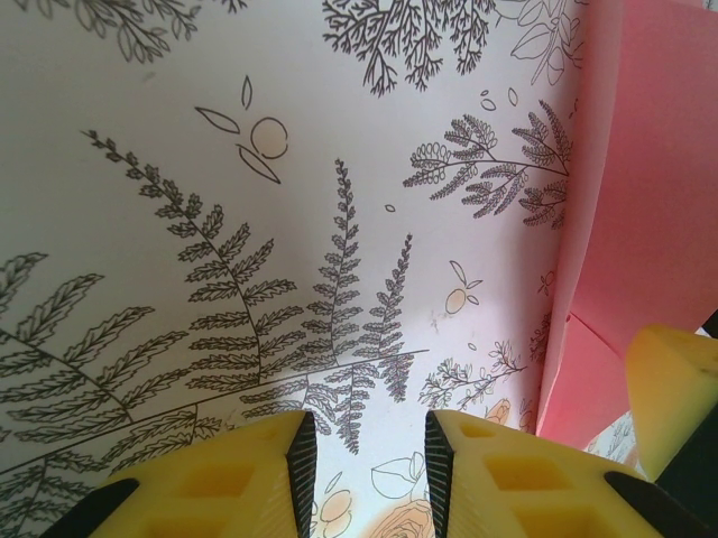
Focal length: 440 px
**Question:** State the lateral offset of the pink paper seen at (x=649, y=269) with respect to the gripper tips. Answer in millimetres. No need to be exact.
**Answer:** right 99

**Question:** Project the fingertip-to-pink paper seen at (x=649, y=269) vector onto the approach axis: how long is it in millimetres? No need to be exact.
**Answer:** 69

**Question:** Please report the up or down distance, in the wrist camera image, between the gripper's pointing line and the pink paper seen at (x=649, y=269). Answer in millimetres. No need to be exact.
**Answer:** up 5

